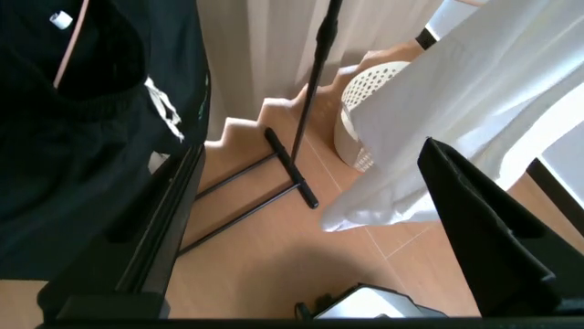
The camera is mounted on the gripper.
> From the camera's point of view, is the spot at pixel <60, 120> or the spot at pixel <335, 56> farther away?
spot at pixel <335, 56>
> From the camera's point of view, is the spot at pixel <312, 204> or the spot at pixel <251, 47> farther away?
spot at pixel <312, 204>
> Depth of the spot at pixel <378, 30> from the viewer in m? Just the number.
1.30
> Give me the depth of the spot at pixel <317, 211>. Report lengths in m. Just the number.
1.26
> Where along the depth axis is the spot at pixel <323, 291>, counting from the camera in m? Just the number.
1.16
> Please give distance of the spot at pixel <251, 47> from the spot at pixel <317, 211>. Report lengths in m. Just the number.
0.70
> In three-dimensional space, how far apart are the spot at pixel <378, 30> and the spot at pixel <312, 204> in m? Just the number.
0.80
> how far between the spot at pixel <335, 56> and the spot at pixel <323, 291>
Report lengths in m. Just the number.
0.96
